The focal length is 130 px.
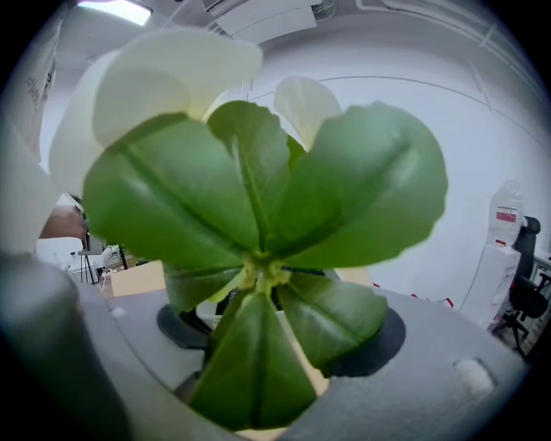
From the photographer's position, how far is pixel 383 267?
733 millimetres
